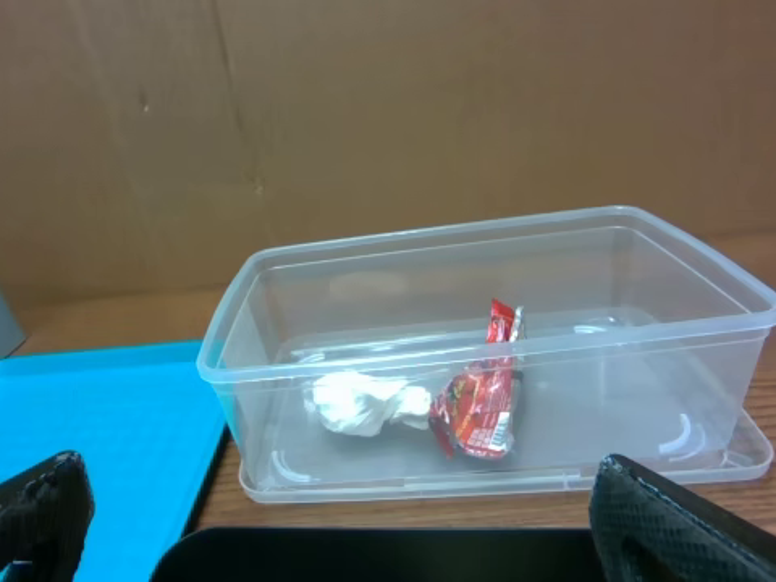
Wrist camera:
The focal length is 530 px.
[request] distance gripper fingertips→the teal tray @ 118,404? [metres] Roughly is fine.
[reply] 0.41
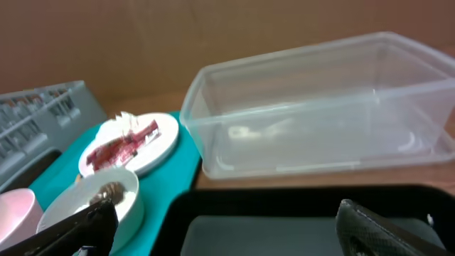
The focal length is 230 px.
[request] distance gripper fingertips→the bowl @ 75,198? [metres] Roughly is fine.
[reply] 0.30
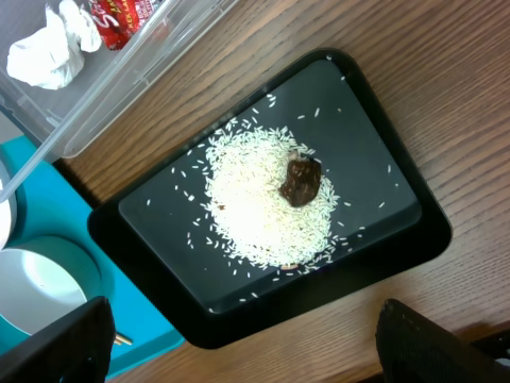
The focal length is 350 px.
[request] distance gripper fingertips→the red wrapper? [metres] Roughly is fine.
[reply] 0.24
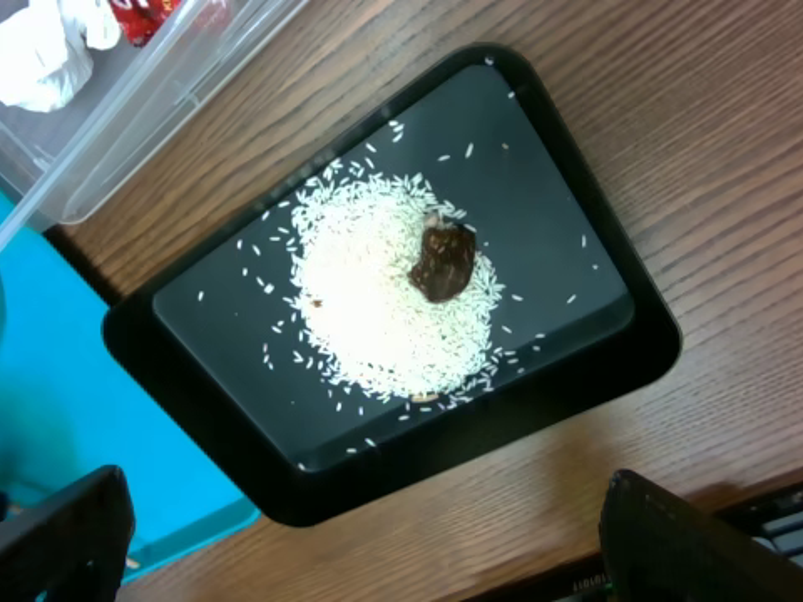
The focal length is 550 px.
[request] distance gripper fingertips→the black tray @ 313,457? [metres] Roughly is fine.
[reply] 0.30
